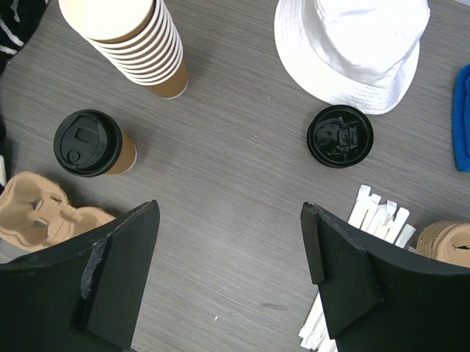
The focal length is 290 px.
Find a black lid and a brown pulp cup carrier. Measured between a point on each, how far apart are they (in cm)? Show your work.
Black lid: pixel (340, 135), depth: about 42.1 cm
Brown pulp cup carrier: pixel (40, 219), depth: about 45.2 cm
Gap in the image plane: about 48.2 cm
Depth gap = 45.2 - 42.1 = 3.1 cm
Total distance = sqrt(gap in the image plane^2 + depth gap^2) = sqrt(48.2^2 + 3.1^2) = 48.3 cm
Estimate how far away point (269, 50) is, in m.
0.46
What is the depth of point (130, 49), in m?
0.28
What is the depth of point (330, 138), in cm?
42.1
